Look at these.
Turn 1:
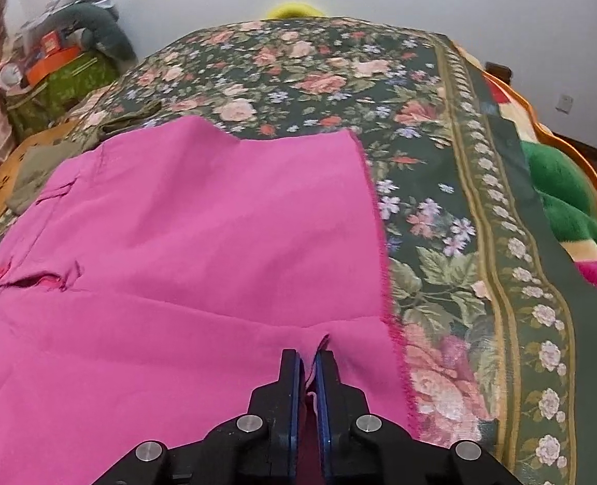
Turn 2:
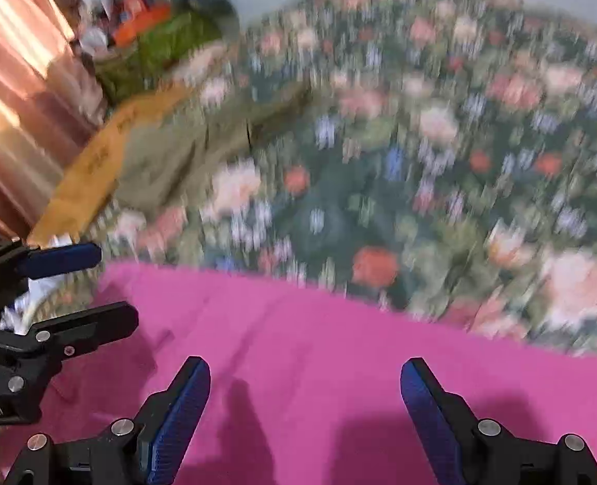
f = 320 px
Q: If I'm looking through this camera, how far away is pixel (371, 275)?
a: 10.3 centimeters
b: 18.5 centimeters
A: b: 18.5 centimeters
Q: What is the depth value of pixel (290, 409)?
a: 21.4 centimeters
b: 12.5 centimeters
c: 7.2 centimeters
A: b: 12.5 centimeters
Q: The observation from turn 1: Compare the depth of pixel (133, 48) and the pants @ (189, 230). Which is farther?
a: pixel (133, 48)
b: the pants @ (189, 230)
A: a: pixel (133, 48)
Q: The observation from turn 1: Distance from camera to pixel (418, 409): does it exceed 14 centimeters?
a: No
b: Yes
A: a: No
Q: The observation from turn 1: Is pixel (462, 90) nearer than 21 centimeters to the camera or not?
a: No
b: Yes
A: a: No
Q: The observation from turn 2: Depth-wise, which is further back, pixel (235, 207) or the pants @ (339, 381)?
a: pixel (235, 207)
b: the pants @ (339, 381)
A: a: pixel (235, 207)
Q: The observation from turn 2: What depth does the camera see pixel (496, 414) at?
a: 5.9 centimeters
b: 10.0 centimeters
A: b: 10.0 centimeters
